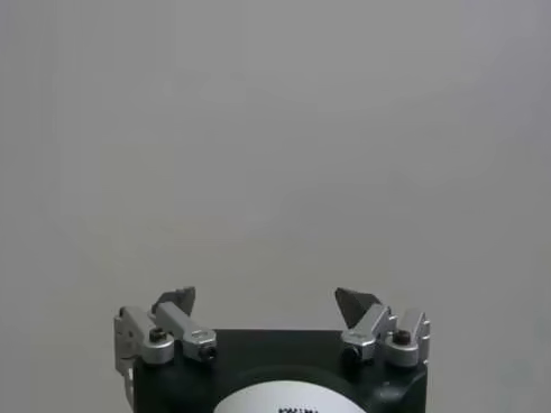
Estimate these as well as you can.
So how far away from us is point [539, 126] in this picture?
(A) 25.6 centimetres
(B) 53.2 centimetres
(B)
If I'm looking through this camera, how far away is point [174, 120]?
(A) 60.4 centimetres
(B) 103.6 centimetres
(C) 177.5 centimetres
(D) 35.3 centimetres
(A)
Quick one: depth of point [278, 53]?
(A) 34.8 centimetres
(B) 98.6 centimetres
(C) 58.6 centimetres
(C)
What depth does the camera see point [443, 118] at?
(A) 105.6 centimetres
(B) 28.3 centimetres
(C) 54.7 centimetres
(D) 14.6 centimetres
(C)
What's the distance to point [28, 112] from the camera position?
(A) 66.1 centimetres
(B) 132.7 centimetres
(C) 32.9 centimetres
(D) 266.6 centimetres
(A)
